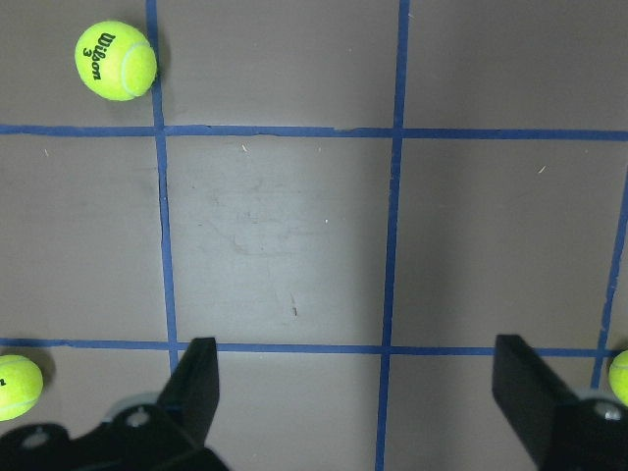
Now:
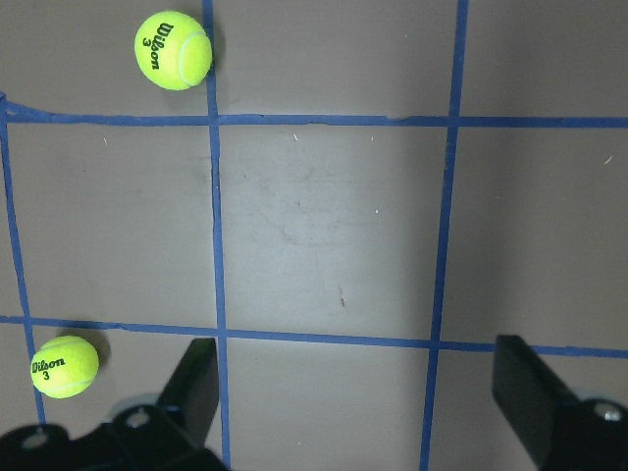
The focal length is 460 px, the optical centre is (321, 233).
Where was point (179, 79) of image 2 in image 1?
[122, 90]
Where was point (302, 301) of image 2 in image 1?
[254, 312]
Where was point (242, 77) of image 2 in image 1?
[189, 87]
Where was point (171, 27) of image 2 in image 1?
[112, 38]
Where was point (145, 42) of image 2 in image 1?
[86, 52]
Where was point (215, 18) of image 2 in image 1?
[159, 28]
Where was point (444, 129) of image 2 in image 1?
[390, 140]
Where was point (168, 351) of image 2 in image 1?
[117, 367]
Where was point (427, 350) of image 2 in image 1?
[379, 356]
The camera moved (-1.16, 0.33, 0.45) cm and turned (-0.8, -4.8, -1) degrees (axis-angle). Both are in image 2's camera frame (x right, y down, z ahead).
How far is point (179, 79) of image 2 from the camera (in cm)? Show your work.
Match in image 1: (122, 90)
Lens distortion: small
With the camera's turn undone = (122, 90) rotated by (0.8, 4.8, 1) degrees = (168, 85)
Disparity in x = 168 − 179 = -11 px
Pixels from centre = 168 − 321 = -153 px
Depth = (focal length × move right − pixels from centre × move ahead) ÷ disparity = (460 × (-1.16) − (-153) × 0.45) ÷ (-11) = (-533.6 − (-68.85)) ÷ (-11) = -464.75 ÷ (-11) = 42.2 cm
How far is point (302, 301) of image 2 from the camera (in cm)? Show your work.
Match in image 1: (254, 312)
Lens distortion: small
With the camera's turn undone = (254, 312) rotated by (0.8, 4.8, 1) degrees = (292, 304)
Disparity in x = 292 − 302 = -10 px
Pixels from centre = 292 − 321 = -29 px
Depth = (focal length × move right − pixels from centre × move ahead) ÷ disparity = (460 × (-1.16) − (-29) × 0.45) ÷ (-10) = (-533.6 − (-13.05)) ÷ (-10) = -520.55 ÷ (-10) = 52.1 cm
